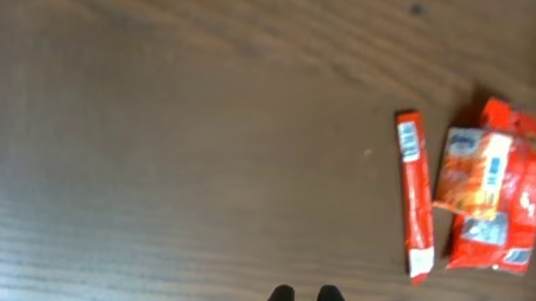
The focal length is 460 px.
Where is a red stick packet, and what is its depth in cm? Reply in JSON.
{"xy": [411, 130], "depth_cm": 38.7}
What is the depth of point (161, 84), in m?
0.300
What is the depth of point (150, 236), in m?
0.307
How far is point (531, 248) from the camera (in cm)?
45.0
